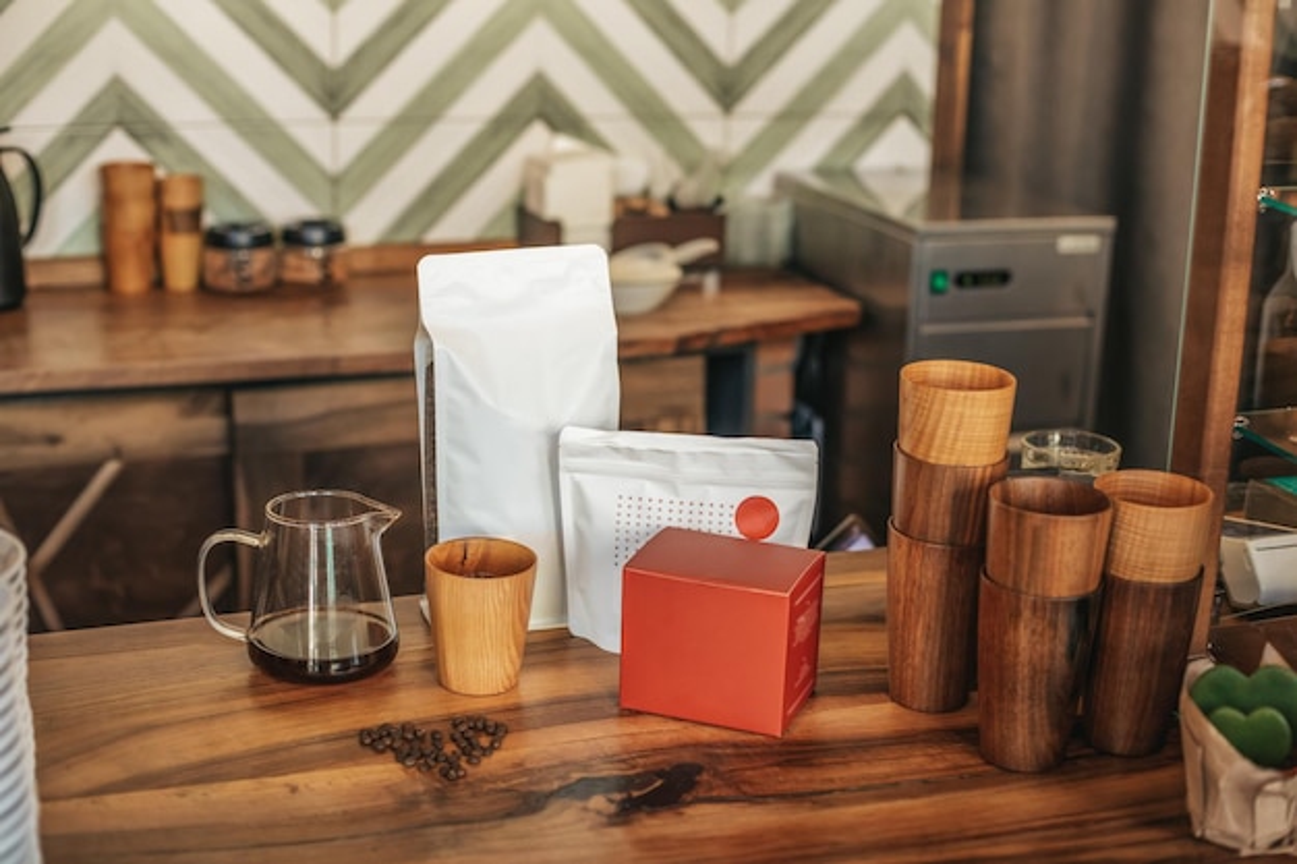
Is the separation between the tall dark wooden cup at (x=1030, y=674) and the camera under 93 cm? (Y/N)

N

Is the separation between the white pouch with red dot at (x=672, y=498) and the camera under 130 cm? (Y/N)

N

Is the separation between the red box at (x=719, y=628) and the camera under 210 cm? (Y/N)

Y

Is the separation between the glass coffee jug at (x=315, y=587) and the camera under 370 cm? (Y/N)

Y

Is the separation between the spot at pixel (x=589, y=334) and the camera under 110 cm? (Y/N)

N

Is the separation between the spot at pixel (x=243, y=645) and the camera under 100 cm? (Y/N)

N

